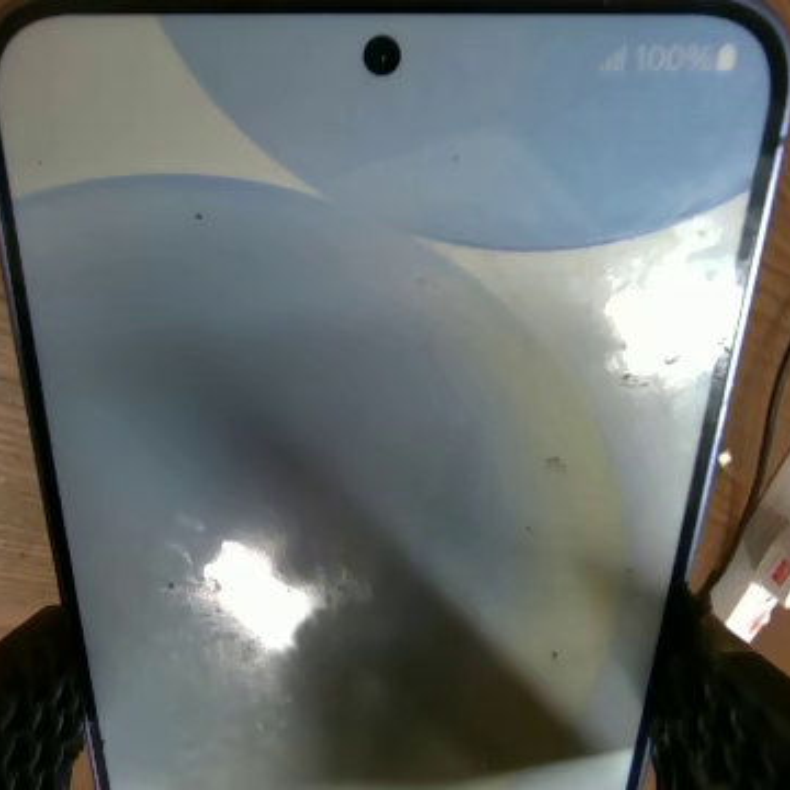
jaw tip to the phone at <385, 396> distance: 3.9 cm.
